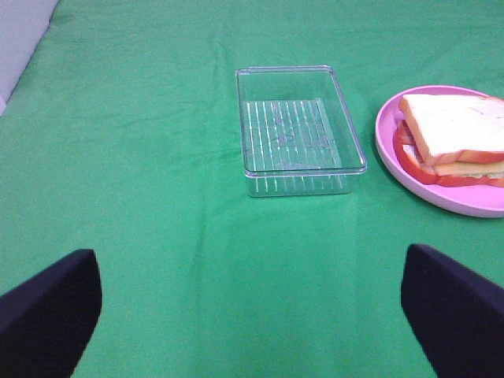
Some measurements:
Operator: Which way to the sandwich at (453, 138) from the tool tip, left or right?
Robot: Right
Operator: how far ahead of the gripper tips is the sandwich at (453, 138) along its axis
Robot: About 324 mm
